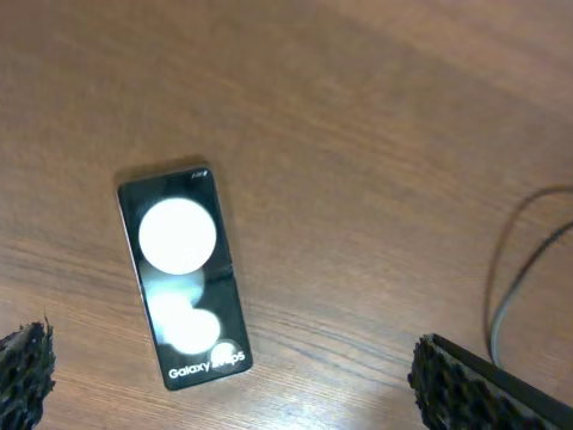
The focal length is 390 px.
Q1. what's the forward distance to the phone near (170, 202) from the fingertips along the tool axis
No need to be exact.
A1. 21 cm forward.

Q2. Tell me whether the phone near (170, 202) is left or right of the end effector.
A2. That's left.

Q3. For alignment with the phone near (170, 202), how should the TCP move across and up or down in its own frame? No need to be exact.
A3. You'd move 6 cm left and 5 cm down.

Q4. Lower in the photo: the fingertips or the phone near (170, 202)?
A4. In the photo, the fingertips appear lower than the phone near (170, 202).

